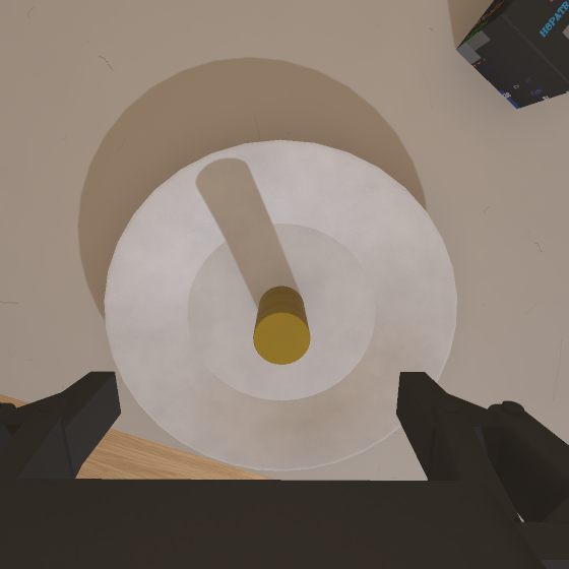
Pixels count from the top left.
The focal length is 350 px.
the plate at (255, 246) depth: 25.9 cm
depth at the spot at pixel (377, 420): 28.4 cm
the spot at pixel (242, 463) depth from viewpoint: 28.8 cm
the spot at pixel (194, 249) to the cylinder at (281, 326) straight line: 9.2 cm
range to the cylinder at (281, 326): 21.4 cm
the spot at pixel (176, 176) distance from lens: 22.6 cm
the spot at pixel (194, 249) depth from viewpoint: 25.5 cm
